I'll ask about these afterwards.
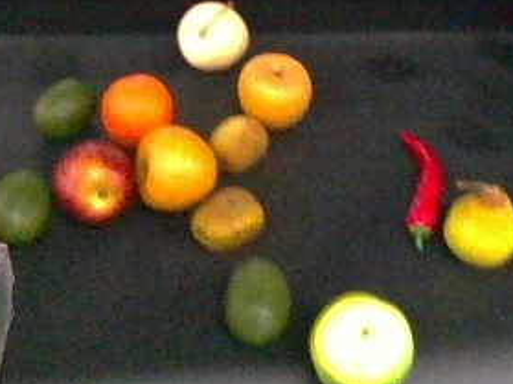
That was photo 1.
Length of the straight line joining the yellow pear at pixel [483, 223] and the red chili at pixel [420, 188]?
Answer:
~0.096 m
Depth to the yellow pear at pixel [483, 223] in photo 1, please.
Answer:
~0.729 m
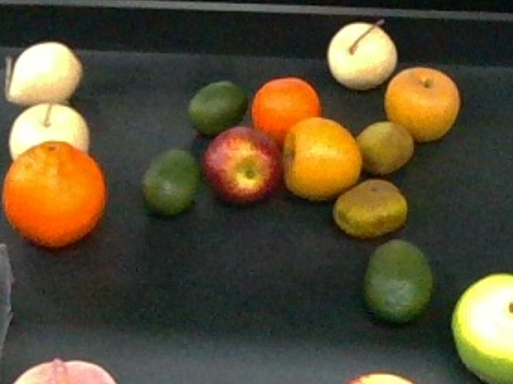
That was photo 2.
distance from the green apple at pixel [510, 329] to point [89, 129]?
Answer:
~0.522 m
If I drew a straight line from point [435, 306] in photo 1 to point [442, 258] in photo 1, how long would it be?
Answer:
~0.063 m
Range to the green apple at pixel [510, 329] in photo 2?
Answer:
~0.570 m
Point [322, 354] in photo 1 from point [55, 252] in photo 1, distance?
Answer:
~0.274 m
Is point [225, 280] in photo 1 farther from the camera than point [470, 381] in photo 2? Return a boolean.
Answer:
true
